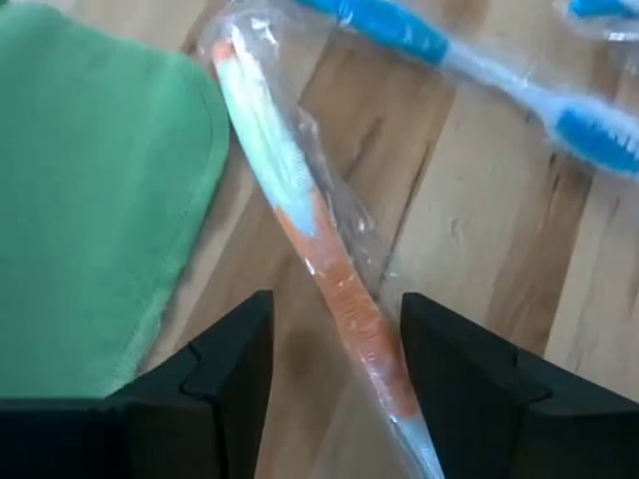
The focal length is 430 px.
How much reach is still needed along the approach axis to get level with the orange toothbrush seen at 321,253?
1.4 centimeters
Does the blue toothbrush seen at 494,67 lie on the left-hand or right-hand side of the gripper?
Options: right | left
right
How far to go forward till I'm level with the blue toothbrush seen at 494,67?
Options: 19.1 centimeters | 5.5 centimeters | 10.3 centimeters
5.5 centimeters
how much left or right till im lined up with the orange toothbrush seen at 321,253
Left by 0.3 centimeters
